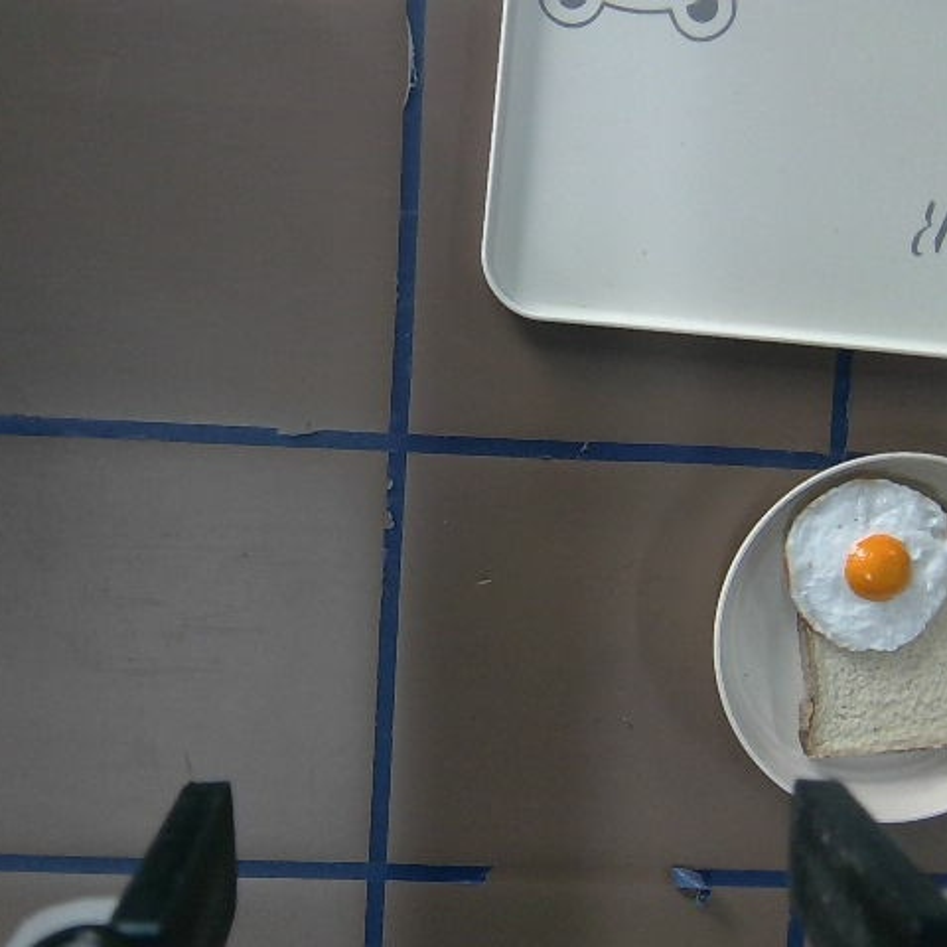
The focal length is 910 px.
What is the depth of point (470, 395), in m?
0.49
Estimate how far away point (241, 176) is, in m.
0.48
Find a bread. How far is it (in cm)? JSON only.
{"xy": [926, 695], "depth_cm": 49.6}
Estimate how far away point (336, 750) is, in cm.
50.4
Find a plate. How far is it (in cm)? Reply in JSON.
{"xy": [904, 788], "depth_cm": 50.2}
